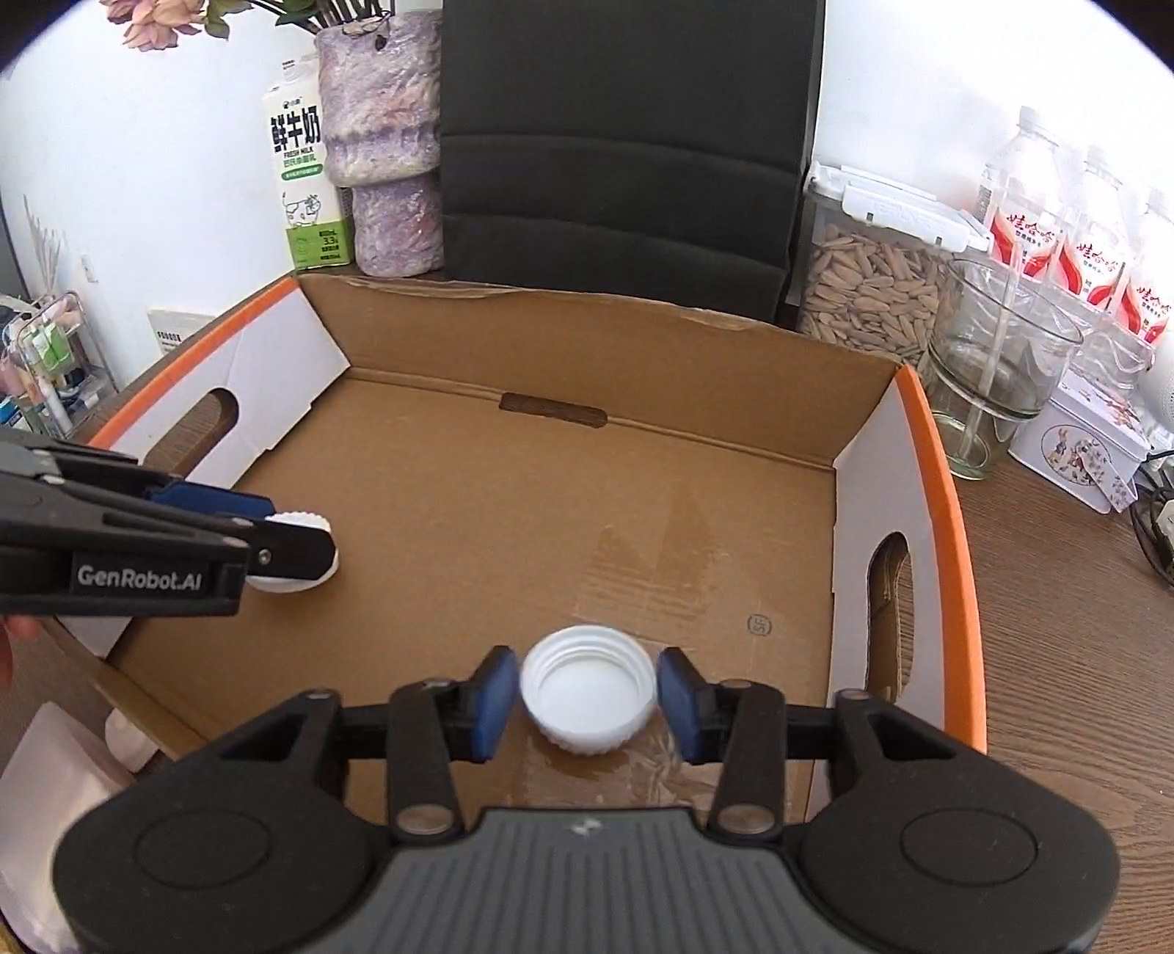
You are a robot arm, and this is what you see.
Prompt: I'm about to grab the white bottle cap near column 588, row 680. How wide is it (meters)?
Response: 0.037

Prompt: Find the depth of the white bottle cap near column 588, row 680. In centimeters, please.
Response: 15.2

